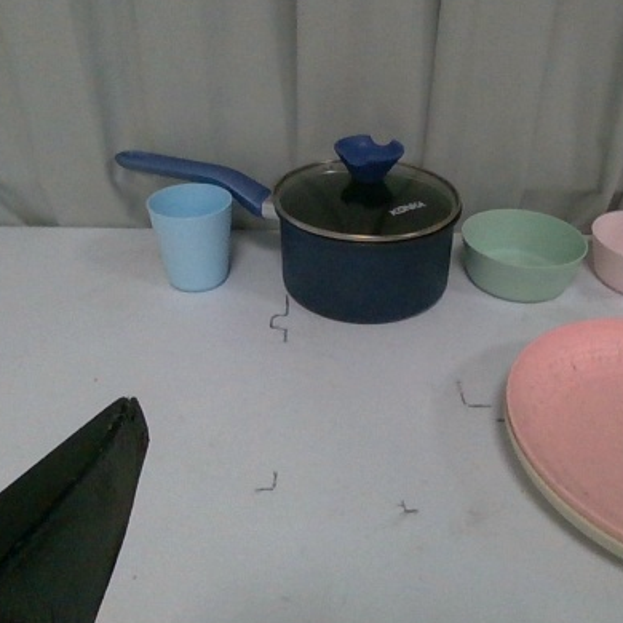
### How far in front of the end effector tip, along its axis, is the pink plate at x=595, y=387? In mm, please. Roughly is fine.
about 296 millimetres

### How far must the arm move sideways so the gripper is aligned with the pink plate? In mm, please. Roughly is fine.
right: 191 millimetres

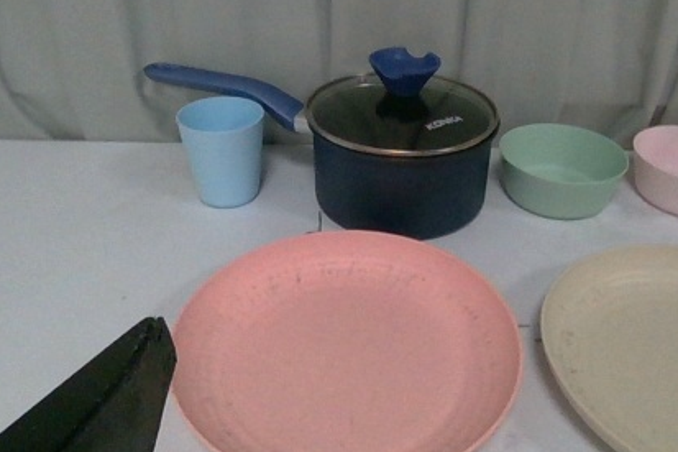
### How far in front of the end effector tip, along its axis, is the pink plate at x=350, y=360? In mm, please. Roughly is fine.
about 251 millimetres

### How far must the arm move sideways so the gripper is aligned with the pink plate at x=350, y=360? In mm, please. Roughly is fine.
left: 19 millimetres

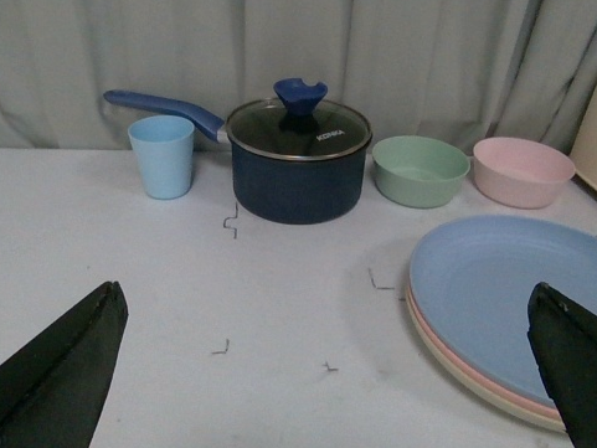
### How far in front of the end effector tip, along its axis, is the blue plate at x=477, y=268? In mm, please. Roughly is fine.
about 303 millimetres

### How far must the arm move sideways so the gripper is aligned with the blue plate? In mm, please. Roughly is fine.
right: 195 millimetres

